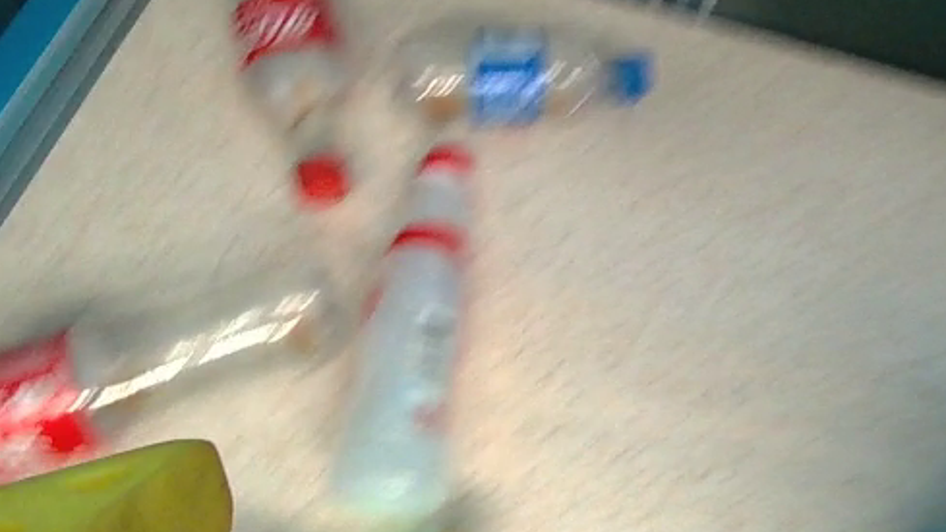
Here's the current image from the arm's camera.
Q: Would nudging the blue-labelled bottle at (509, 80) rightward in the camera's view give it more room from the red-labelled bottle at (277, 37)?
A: Yes.
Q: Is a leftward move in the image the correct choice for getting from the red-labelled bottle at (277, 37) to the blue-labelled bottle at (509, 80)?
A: No.
